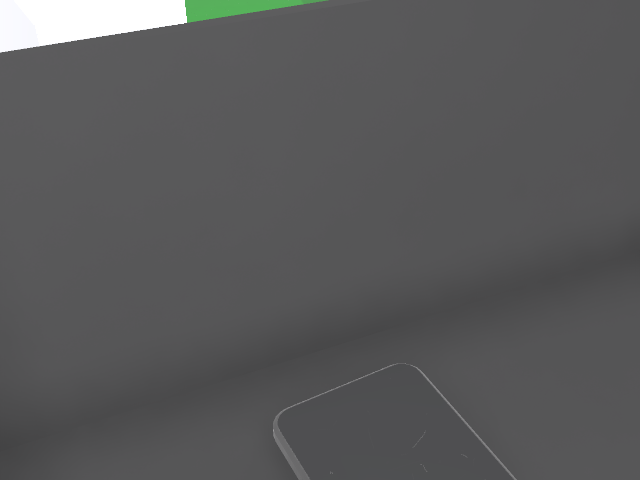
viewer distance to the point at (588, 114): 35.3cm
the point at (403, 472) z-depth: 30.3cm
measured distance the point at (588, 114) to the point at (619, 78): 2.0cm
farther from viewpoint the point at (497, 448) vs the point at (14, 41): The point at (14, 41)
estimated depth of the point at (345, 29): 27.8cm
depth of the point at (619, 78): 34.8cm
